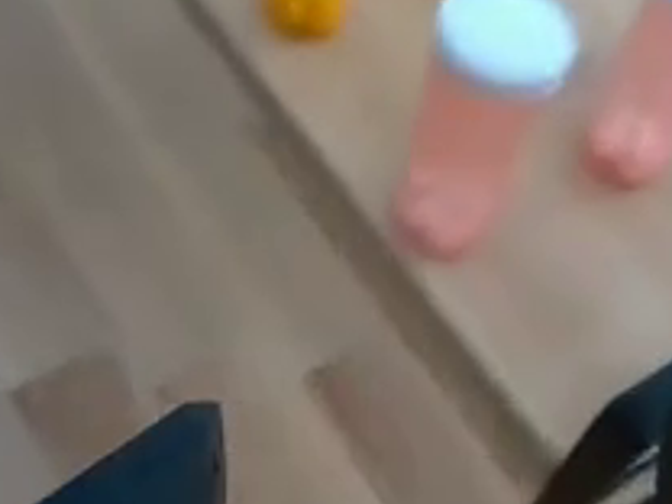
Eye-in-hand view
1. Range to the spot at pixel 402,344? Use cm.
39.7 centimetres.
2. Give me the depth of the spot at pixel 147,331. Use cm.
38.2 centimetres.
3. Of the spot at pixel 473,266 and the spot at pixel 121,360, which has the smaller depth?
The spot at pixel 473,266.
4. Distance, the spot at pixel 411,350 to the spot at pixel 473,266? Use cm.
16.2 centimetres.
